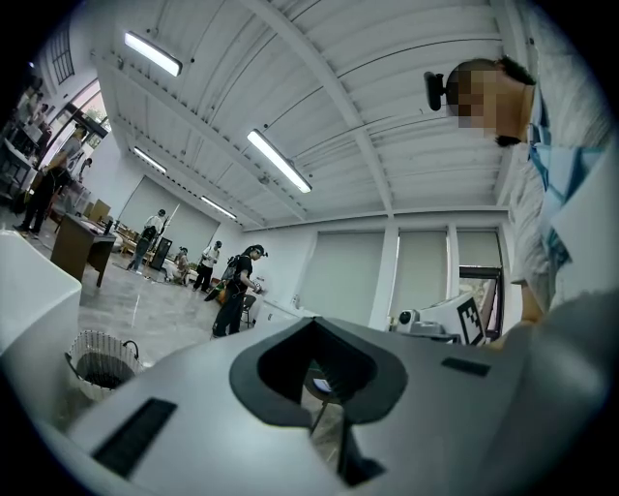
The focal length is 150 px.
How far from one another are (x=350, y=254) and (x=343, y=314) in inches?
43.47

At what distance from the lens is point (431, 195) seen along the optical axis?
1828mm

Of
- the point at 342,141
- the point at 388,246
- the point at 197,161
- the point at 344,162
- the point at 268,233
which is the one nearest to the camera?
the point at 342,141

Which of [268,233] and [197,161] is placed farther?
[268,233]

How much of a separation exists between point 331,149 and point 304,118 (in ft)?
1.793

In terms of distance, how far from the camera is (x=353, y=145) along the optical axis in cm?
162.6

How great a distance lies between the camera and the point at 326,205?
3.052 metres

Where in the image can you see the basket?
[100, 363]

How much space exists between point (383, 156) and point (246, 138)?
2057 mm

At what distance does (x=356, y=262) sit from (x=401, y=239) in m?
0.893

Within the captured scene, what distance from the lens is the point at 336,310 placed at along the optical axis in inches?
94.50

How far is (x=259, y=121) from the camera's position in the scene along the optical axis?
158.1 cm

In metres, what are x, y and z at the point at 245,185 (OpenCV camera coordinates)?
(-1.544, -1.453, 3.152)

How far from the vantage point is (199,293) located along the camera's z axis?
139.86 inches

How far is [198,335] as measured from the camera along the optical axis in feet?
5.156

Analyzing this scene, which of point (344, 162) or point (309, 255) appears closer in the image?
point (344, 162)

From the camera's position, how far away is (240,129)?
1.739m

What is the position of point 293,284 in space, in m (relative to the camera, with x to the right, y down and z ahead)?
(-0.360, 0.806, 3.065)
